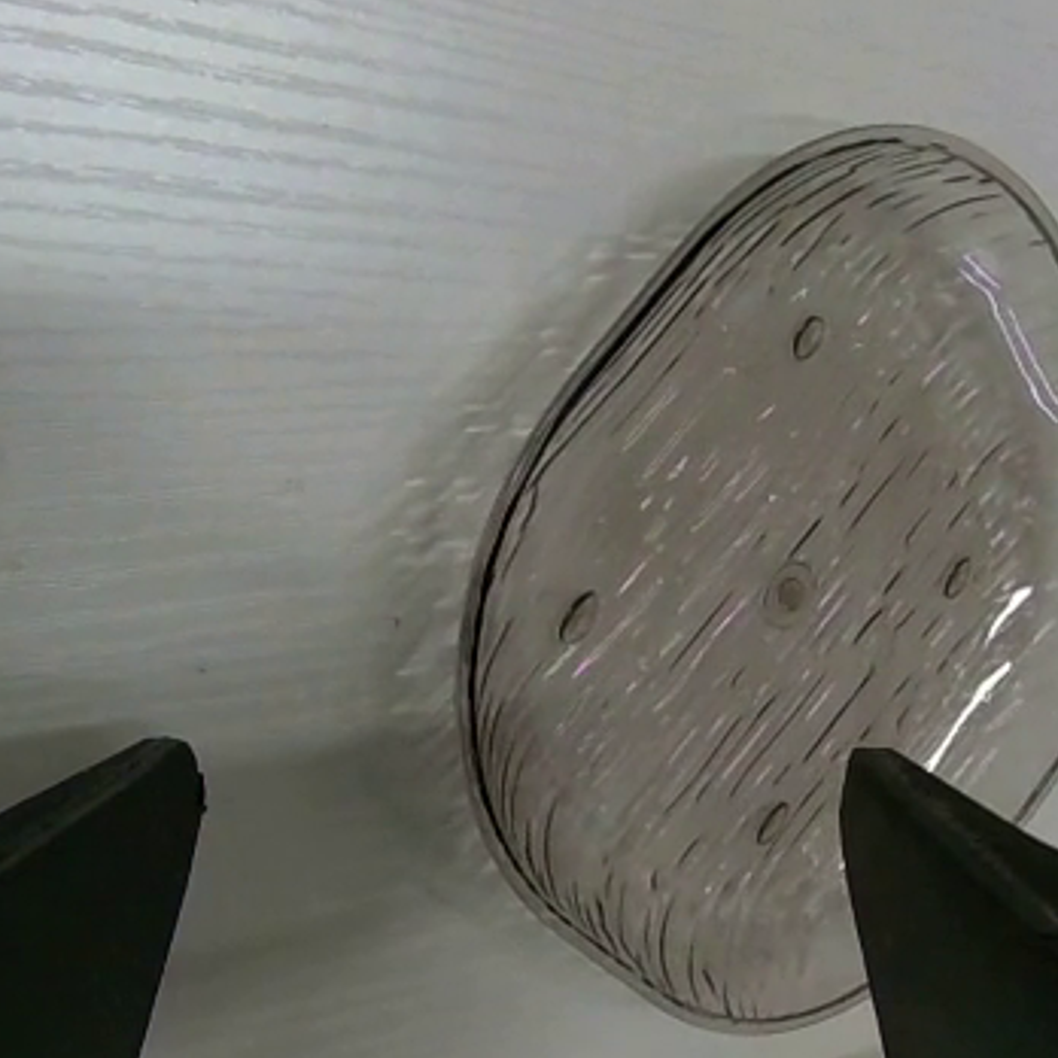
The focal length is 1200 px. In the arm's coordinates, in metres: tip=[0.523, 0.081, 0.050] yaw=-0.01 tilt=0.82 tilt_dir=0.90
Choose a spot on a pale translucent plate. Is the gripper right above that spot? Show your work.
Pale translucent plate: pixel (816, 518)
Where the gripper would land: (385, 694)
Offset right in the picture ≈ 0.085 m
Offset up in the picture ≈ 0.020 m
Picture right, in the arm's axes = (cos(yaw), sin(yaw)) = (cos(-0.01), sin(-0.01)) = (1.000, -0.010)
Picture up, in the arm's axes = (-sin(yaw), cos(yaw)) = (0.010, 1.000)
Move = offset right * picture right + offset up * picture up = 0.085 * (1.000, -0.010) + 0.020 * (0.010, 1.000) = (0.085, 0.019) m
Goal = tip + move = (0.523, 0.081) + (0.085, 0.019) = (0.608, 0.100) m
Distance to move = sqrt(0.085^2 + 0.019^2) = 0.087 m
Lined up (within 0.02 m)? 0.087 >= 0.02, so no
